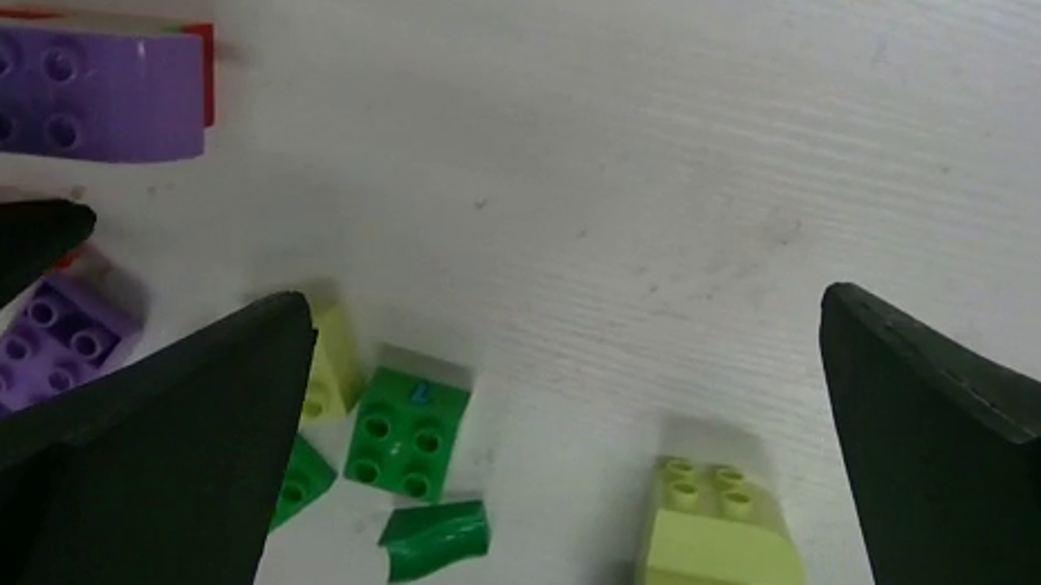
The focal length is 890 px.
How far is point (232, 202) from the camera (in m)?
0.276
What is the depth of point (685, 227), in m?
0.269
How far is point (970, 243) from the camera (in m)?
0.265
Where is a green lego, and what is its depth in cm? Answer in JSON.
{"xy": [308, 478], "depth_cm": 28.7}
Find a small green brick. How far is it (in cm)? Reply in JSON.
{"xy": [407, 422], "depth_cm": 26.9}
